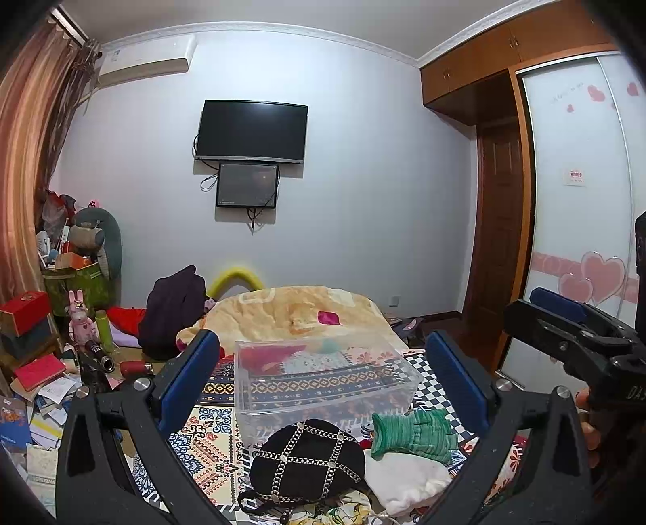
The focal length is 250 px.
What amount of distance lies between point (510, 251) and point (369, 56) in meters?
2.102

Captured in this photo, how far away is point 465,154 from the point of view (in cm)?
205.0

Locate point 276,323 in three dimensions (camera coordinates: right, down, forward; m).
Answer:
(-0.171, 0.227, 0.871)

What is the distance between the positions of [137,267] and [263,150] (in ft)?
3.922

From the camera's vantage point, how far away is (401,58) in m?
1.666

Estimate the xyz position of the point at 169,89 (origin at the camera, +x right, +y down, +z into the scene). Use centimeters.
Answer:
(-112.3, -124.9, 122.0)

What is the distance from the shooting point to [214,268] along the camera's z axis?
5.190ft

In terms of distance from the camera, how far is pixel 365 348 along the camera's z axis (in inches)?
17.62

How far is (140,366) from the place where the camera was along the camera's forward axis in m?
0.632

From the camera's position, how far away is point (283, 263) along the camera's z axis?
1721 millimetres

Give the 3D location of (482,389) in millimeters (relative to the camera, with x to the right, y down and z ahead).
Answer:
(54, 44, 64)

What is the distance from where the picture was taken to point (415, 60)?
1.661 meters

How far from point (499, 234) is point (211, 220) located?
236.9 centimetres

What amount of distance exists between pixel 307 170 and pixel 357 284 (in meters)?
0.935

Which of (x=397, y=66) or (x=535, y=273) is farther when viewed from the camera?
(x=397, y=66)

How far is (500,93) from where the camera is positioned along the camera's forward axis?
119.3 cm

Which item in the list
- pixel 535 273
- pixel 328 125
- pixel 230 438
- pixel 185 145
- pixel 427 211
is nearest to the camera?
pixel 230 438

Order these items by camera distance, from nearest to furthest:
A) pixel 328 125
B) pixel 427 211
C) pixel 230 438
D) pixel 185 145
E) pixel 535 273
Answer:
pixel 230 438
pixel 535 273
pixel 185 145
pixel 328 125
pixel 427 211

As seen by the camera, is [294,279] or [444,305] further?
[444,305]

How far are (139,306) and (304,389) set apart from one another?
1.703m

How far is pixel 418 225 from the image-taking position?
1.995 meters

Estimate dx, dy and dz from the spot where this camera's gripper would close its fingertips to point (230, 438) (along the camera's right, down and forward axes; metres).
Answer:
(-0.125, 0.204, 0.123)

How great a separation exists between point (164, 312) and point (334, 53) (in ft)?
7.010

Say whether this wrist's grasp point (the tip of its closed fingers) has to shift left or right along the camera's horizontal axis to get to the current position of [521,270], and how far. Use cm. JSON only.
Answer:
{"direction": "right", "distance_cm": 112.5}

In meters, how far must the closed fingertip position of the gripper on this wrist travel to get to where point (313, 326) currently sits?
0.738

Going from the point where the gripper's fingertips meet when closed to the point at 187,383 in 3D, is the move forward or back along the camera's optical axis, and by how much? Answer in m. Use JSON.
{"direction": "back", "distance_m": 0.056}

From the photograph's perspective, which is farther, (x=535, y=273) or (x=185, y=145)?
(x=185, y=145)
